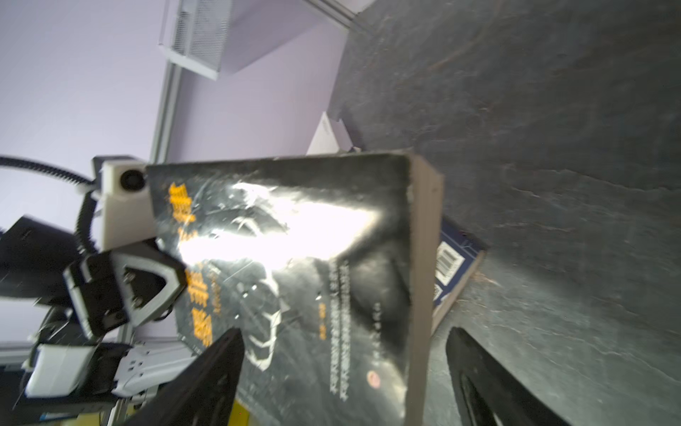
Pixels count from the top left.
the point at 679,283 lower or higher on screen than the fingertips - higher
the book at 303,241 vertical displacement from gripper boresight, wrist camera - 3.0 cm up
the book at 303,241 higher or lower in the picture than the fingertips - higher
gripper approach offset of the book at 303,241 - 2.1 cm
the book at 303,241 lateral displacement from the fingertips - 1.5 cm left
